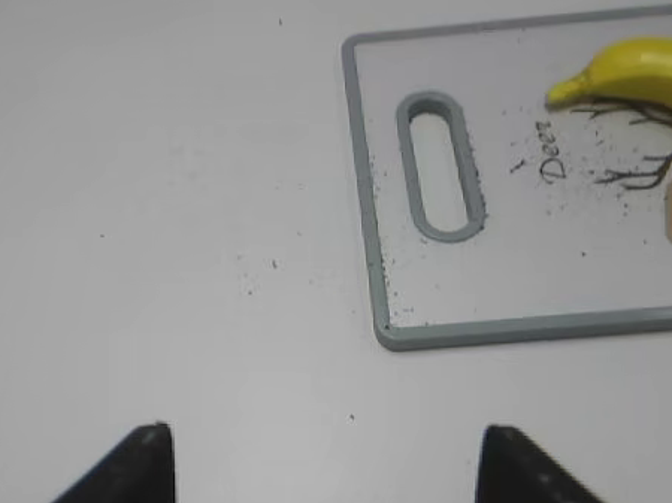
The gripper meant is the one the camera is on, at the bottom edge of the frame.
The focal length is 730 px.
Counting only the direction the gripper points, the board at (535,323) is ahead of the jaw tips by 9.4 inches.
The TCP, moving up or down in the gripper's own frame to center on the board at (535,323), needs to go 2.9 inches down.
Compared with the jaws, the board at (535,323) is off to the right.
